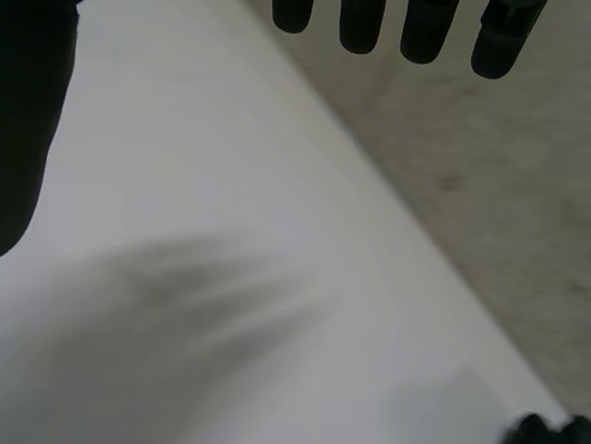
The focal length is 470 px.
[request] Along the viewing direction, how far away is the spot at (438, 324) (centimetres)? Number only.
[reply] 48.0
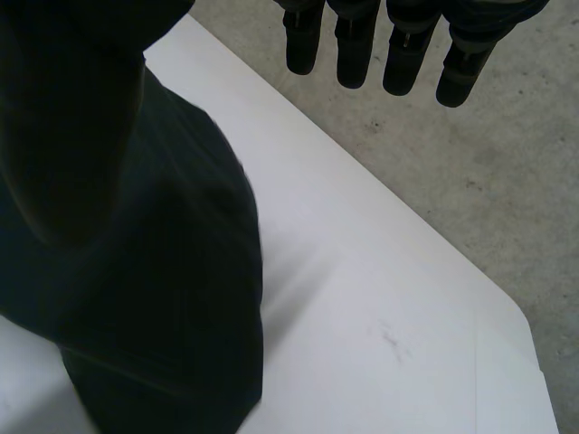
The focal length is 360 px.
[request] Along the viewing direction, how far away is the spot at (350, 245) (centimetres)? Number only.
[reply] 45.0
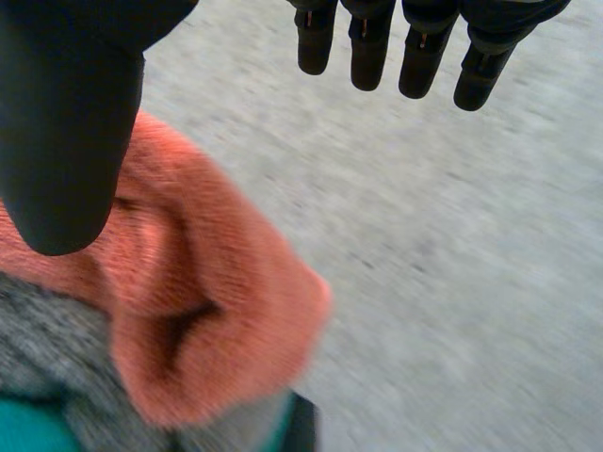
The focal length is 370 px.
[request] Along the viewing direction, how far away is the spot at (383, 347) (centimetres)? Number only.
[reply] 53.2
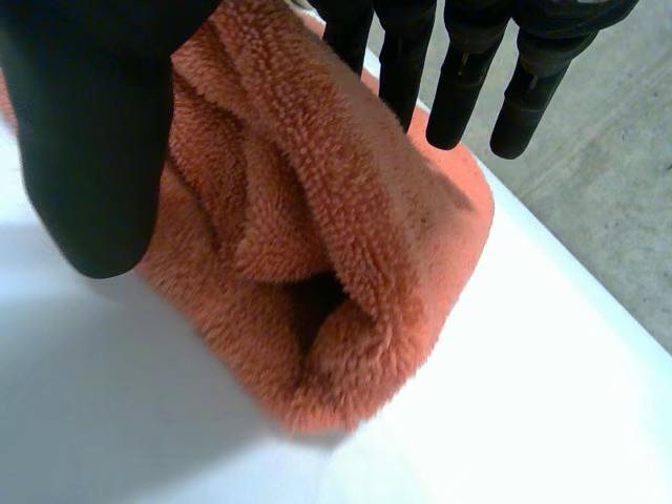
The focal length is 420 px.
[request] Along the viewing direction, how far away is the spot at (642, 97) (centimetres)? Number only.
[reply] 52.3
